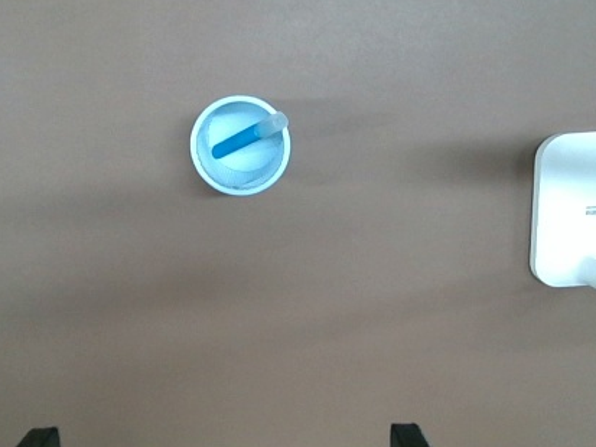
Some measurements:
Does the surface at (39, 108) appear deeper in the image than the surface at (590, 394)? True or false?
false
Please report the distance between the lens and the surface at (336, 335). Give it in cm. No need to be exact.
around 65 cm
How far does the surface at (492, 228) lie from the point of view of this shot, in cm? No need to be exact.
around 63 cm
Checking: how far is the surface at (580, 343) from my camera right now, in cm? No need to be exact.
around 67 cm
